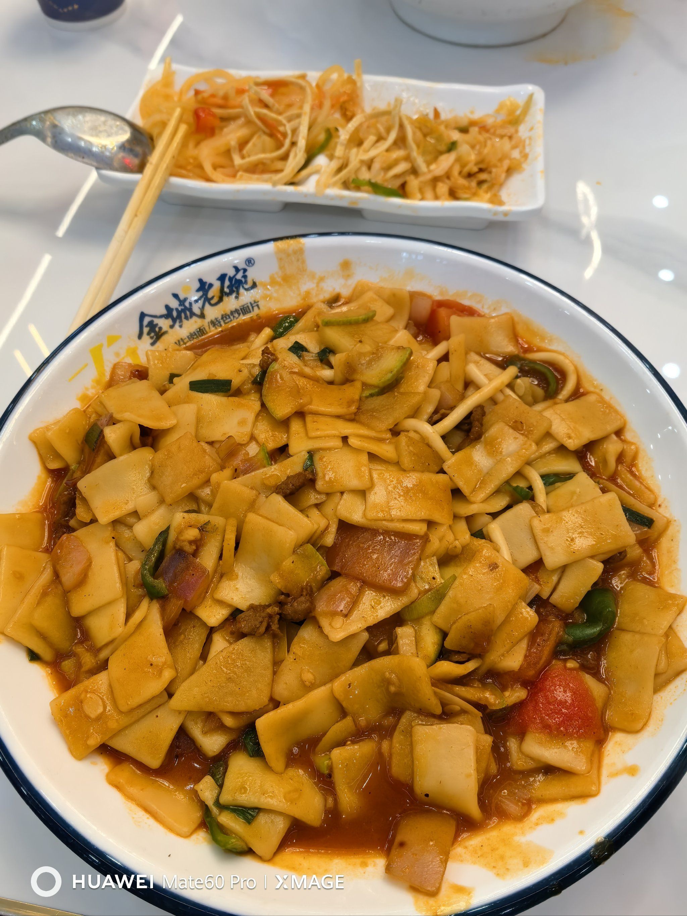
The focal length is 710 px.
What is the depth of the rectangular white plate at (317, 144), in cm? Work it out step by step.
Opposite edges: (140, 119), (543, 161)
Physical size ~ 21.0 cm
Size in the image = sqrt((543 - 140)**2 + (161 - 119)**2) = 405 px
Depth = focal length * physical size / size in the image = 710 * 21.0 / 405 = 36.8 cm
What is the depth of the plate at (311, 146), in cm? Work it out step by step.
Opposite edges: (139, 118), (543, 158)
Physical size ~ 21.1 cm
Size in the image = sqrt((543 - 139)**2 + (158 - 118)**2) = 406 px
Depth = focal length * physical size / size in the image = 710 * 21.1 / 406 = 36.9 cm
